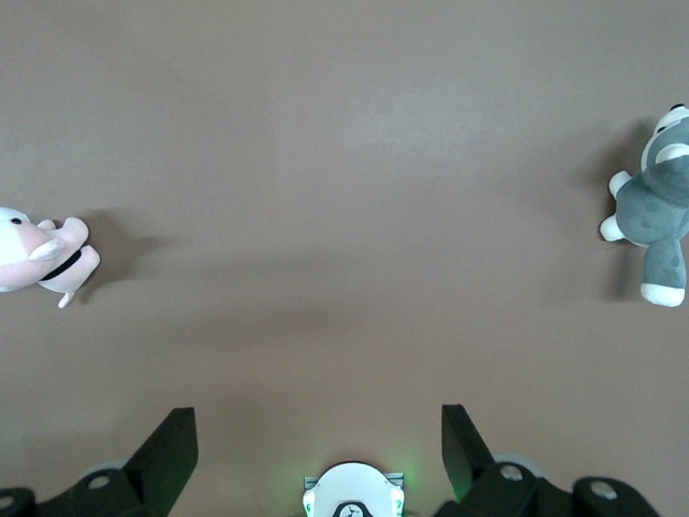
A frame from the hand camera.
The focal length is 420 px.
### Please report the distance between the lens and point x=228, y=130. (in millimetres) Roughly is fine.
661

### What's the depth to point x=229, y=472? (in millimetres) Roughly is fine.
778

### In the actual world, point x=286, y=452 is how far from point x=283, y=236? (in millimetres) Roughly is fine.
404

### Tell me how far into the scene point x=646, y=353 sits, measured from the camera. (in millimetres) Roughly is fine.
723

